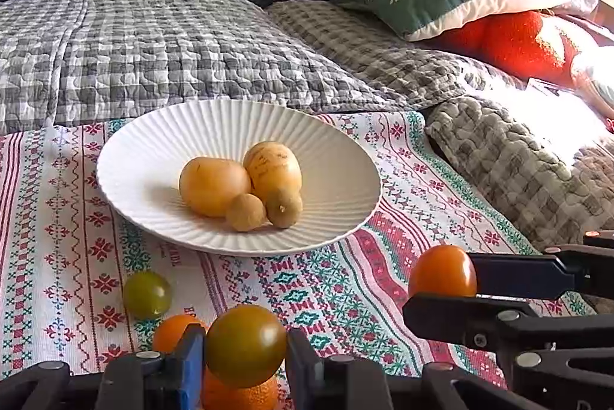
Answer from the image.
To crop away whatever lies beyond the small brown fruit at (282, 205), on the side opposite the green tomato at (145, 290), which edge of the image would you trim, left or right?
Answer: right
Would a small pan to the left move the plate at (142, 162) closer to the edge of the picture?
Answer: no
Suppose the green tomato at (145, 290) gets nudged to the left in the picture; would it end up more centred?
Answer: no
If this photo were rotated 180 degrees, which would then sit nearer the bottom edge, the small brown fruit at (282, 205) or the green tomato at (145, 290)?
Answer: the small brown fruit
